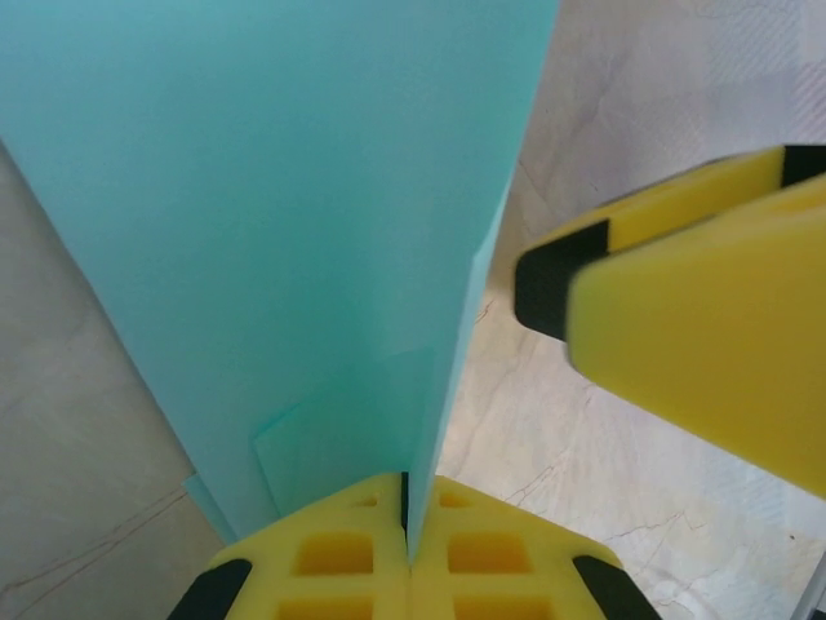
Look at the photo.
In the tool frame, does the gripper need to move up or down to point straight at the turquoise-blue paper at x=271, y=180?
Up.
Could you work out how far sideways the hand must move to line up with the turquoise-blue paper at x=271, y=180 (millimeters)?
Left: 23 mm.
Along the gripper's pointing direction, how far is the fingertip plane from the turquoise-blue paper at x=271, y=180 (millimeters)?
17 mm.
